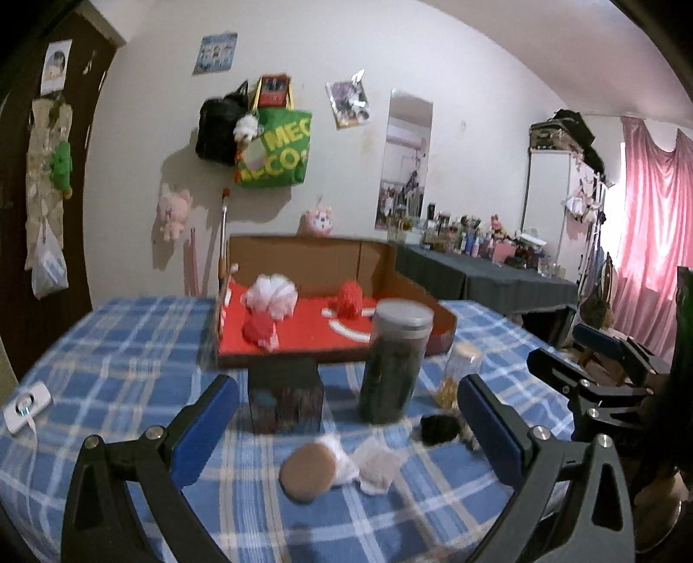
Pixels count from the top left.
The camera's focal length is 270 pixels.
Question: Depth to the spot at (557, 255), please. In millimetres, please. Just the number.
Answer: 1463

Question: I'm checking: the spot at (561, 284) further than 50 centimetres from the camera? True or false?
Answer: true

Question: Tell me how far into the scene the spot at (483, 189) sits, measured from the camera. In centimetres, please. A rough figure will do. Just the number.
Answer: 158

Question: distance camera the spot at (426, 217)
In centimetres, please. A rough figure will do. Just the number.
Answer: 154

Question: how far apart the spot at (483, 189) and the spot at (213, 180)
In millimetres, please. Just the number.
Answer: 1701

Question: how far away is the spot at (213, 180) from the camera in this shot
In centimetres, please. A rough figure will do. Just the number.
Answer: 111

